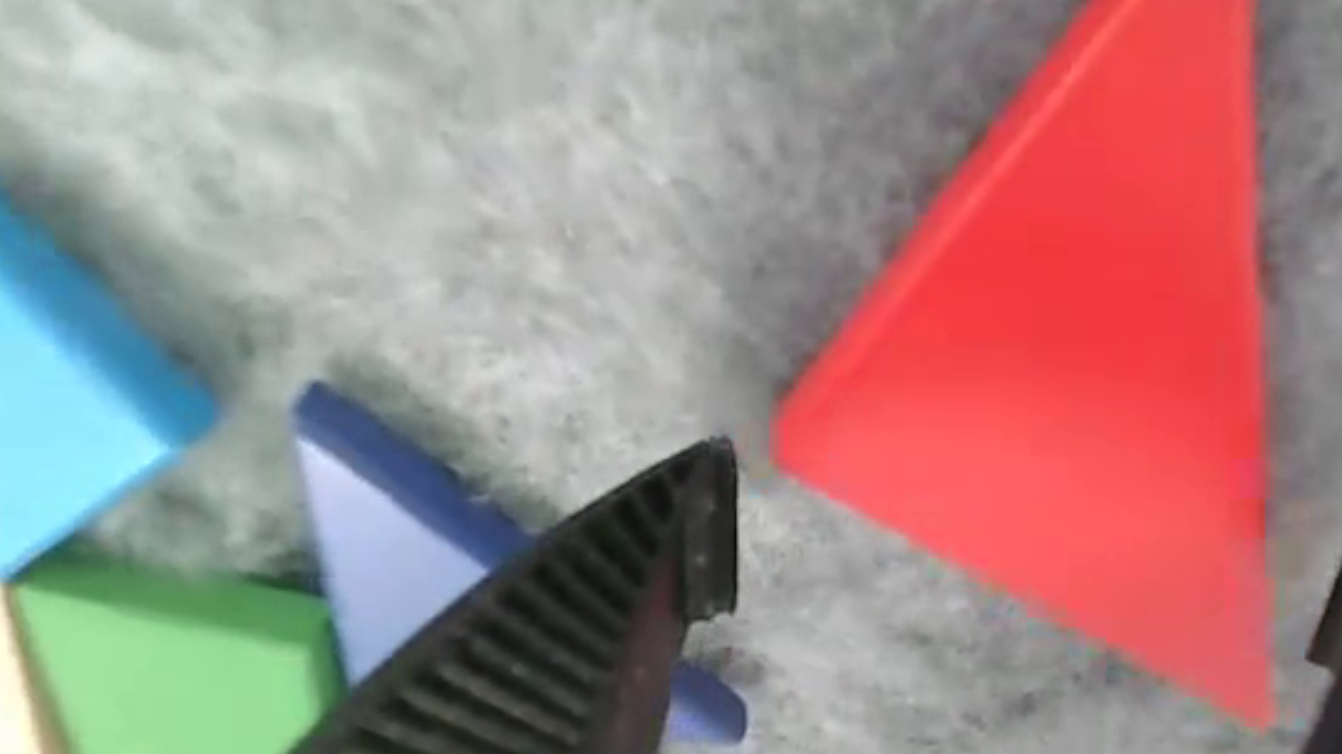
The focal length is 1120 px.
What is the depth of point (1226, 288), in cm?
10.7
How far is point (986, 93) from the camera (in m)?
0.10
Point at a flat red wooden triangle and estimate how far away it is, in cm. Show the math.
Pixel: (1087, 378)
Edges: (862, 301), (1259, 289)
Apparent size = sqrt((1259 - 862)^2 + (301 - 289)^2) = 397 px
Real size: about 3.8 cm
Distance from the camera = focal length * real size / apparent size = 1120 * 3.8 / 397 = 10.7 cm
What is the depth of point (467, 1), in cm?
10.2
